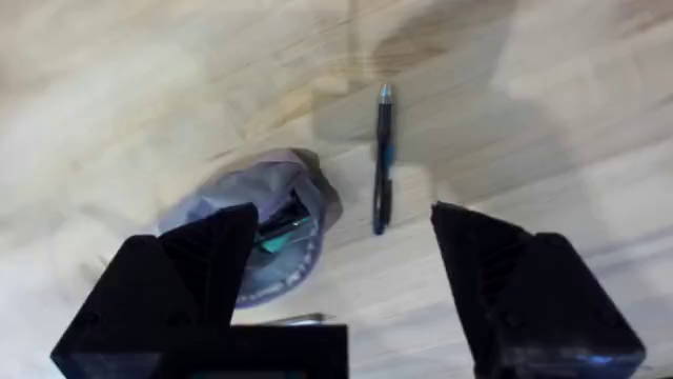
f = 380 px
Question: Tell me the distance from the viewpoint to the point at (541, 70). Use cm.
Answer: 30.8 centimeters

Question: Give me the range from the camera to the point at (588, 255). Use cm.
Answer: 35.4 centimeters

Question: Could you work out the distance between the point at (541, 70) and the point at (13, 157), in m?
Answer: 0.545 meters

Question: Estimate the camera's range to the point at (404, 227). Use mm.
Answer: 377 millimeters

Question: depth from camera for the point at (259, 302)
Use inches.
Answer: 13.3 inches

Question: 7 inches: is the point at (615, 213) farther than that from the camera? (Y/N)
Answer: Y

